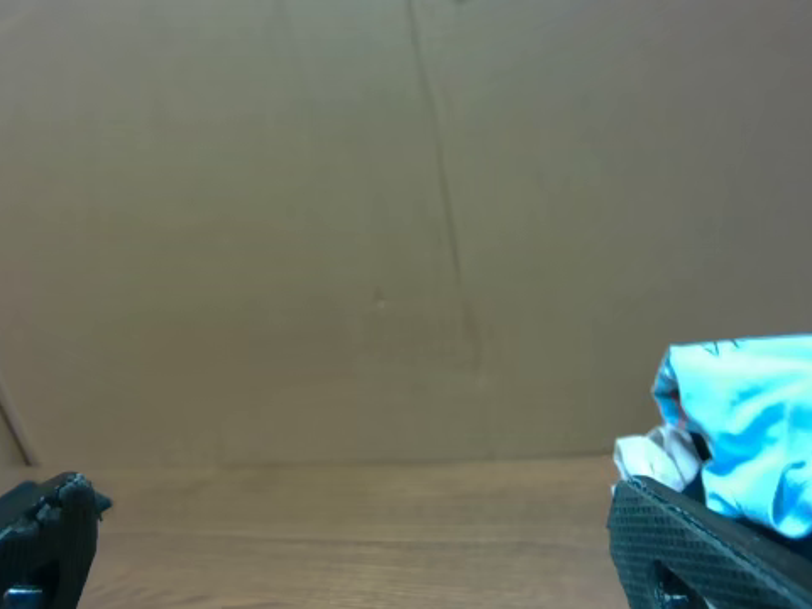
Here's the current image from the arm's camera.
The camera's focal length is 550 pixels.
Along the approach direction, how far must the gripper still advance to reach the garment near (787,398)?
8.6 inches.

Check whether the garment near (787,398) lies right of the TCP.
Yes.

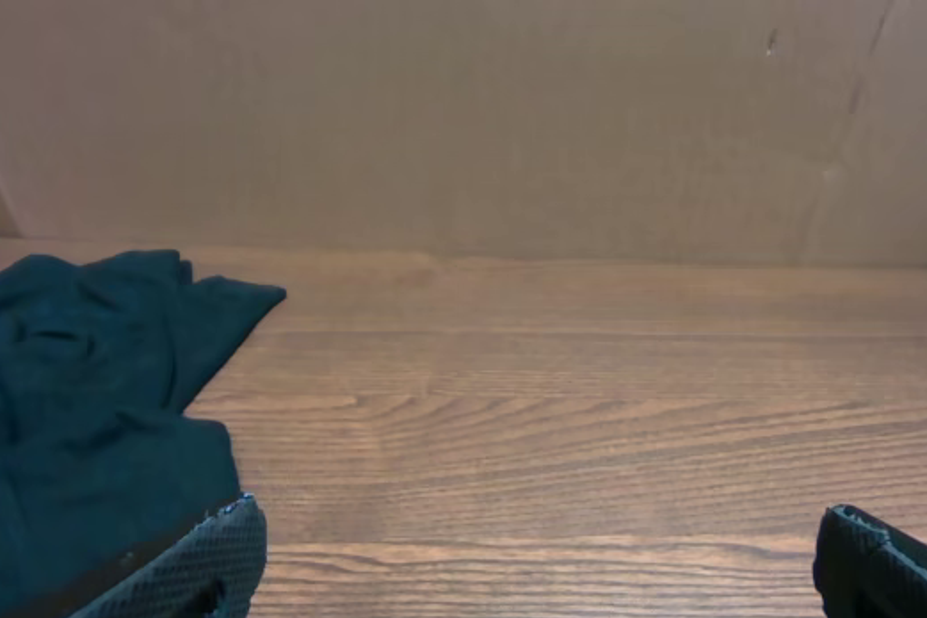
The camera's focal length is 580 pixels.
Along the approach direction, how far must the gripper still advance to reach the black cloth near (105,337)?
11.3 inches.

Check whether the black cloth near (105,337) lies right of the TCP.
No.

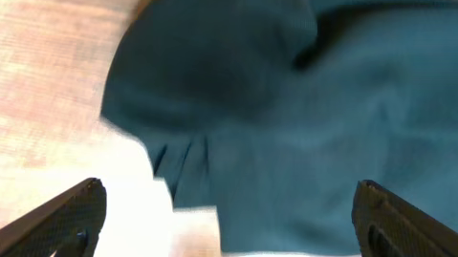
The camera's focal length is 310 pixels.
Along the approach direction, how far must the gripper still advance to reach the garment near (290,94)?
4.9 inches.

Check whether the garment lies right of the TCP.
Yes.

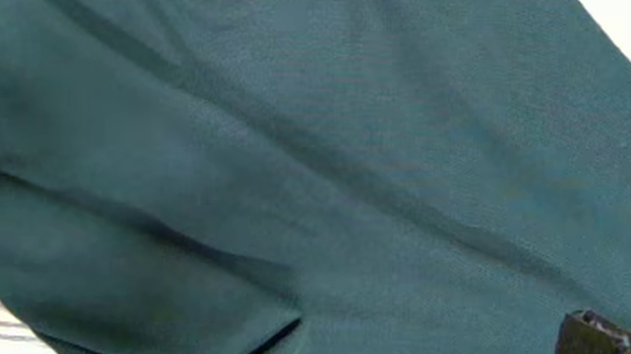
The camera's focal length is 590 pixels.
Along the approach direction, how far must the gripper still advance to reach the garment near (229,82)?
6.6 inches.

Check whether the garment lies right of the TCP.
No.

